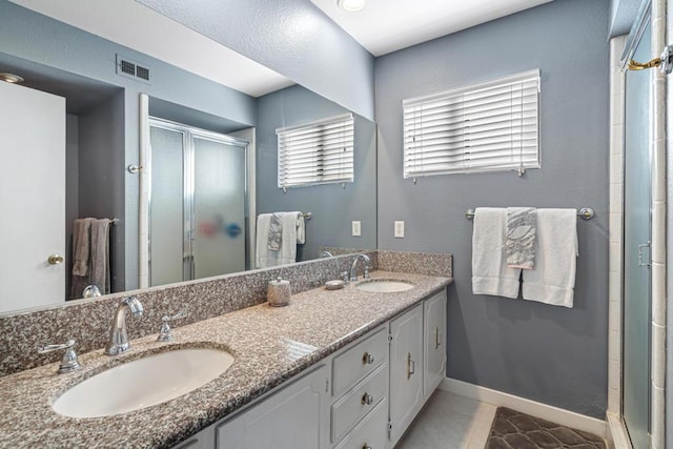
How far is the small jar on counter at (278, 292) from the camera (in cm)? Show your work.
Edges: (279, 277), (279, 307)
Real size ≈ 13.4 cm
Size in the image = 307 − 277 = 30 px
Focal length ≈ 330 px
Distance = focal length × real size ÷ size in the image = 330 × 13.4 ÷ 30 = 147.4 cm
